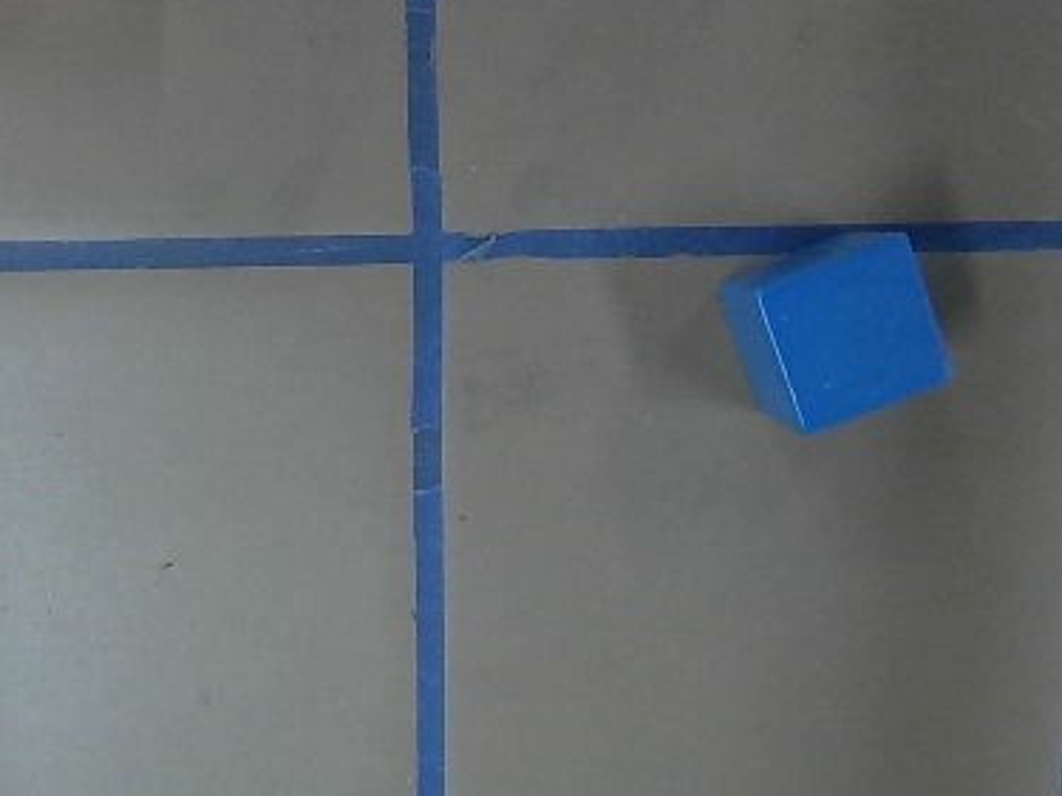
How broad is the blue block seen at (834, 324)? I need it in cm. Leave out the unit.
5.7

